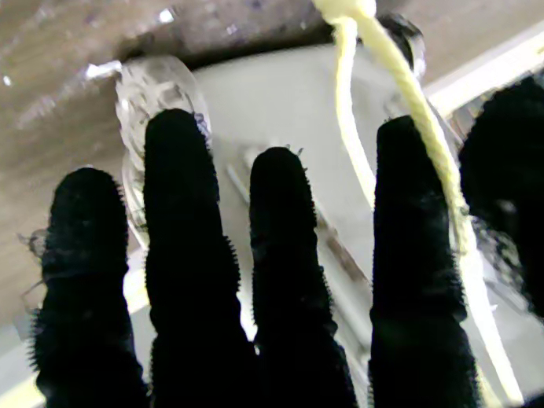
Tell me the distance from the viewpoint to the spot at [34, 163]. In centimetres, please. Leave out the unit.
23.0
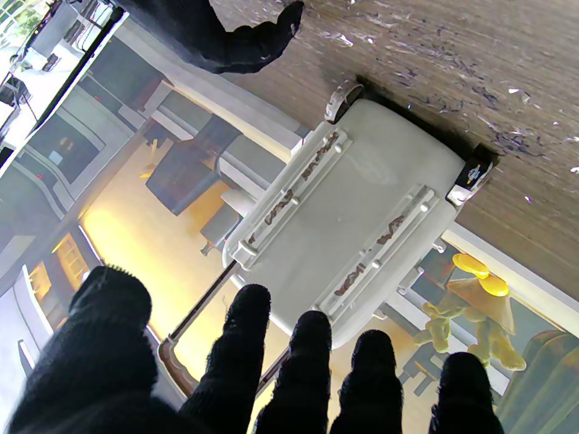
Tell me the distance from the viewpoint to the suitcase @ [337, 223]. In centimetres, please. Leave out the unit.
36.4
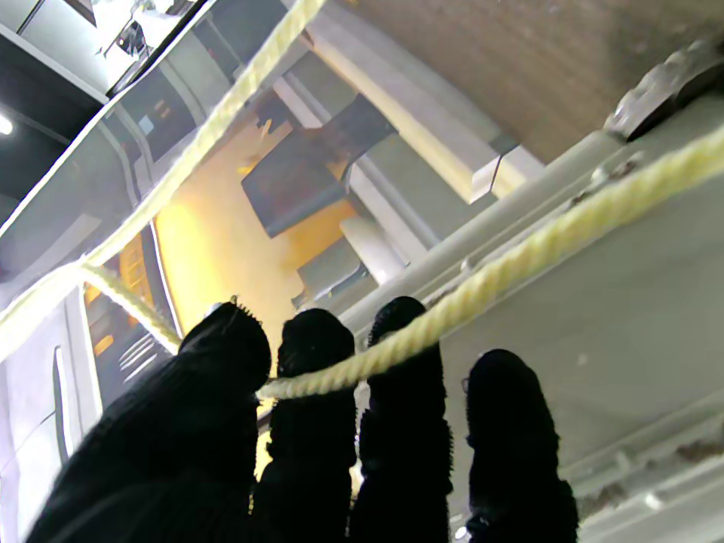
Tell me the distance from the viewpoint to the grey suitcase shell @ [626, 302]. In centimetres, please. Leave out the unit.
21.9
